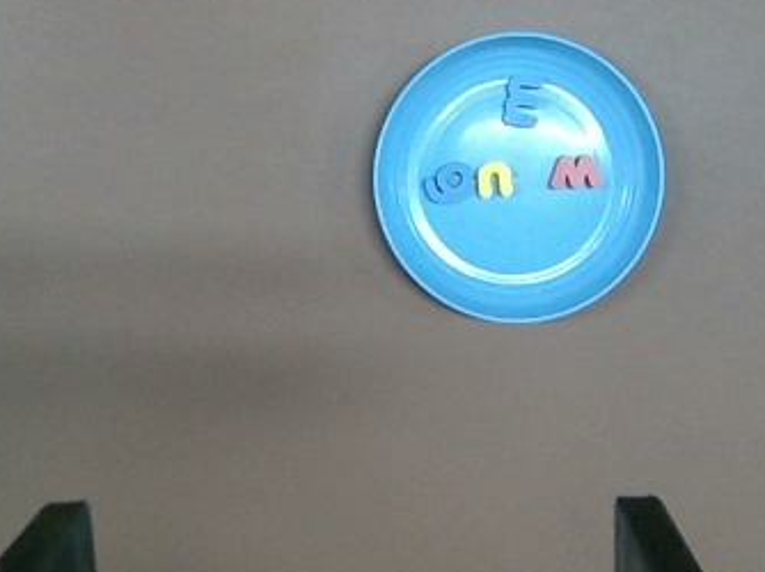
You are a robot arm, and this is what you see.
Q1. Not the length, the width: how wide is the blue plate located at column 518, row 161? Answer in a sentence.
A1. Edge to edge, the blue plate located at column 518, row 161 spans 19.7 cm.

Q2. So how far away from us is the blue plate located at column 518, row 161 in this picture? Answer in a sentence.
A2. Relative to the camera, the blue plate located at column 518, row 161 sits at a depth of 62.0 cm.

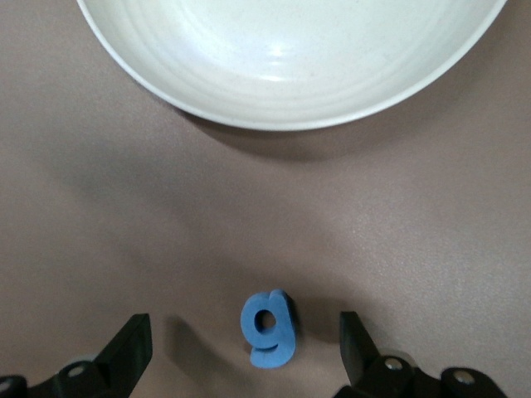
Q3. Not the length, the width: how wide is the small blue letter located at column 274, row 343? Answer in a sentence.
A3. Edge to edge, the small blue letter located at column 274, row 343 spans 2.3 cm.

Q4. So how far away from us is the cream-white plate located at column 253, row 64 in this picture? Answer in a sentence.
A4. Relative to the camera, the cream-white plate located at column 253, row 64 sits at a depth of 15.4 cm.

